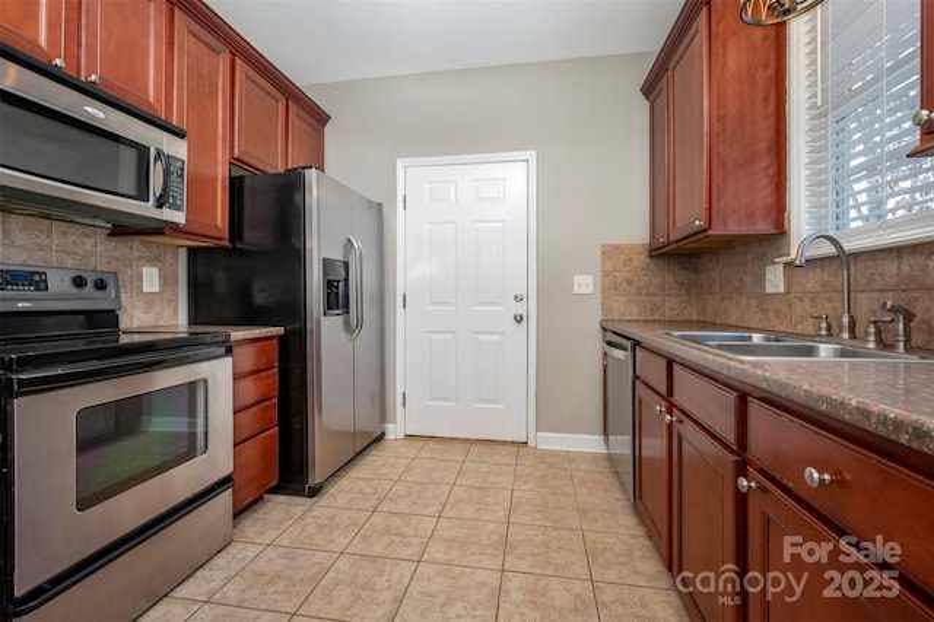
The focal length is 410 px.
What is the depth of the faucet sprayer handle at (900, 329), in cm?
114.3
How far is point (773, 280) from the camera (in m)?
1.806
